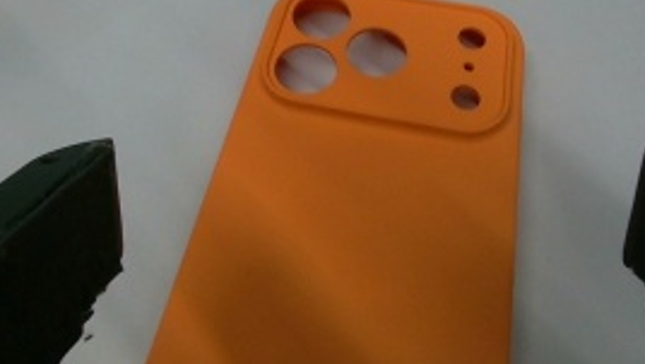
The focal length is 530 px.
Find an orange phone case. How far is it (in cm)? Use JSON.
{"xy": [340, 304], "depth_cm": 11.5}
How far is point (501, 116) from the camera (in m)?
0.134
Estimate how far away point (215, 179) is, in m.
0.131
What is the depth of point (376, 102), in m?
0.138
